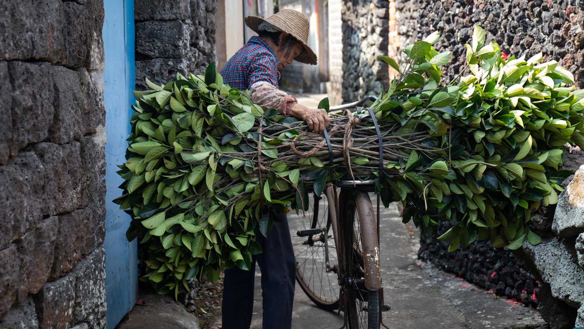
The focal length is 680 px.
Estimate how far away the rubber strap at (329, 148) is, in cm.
354.1
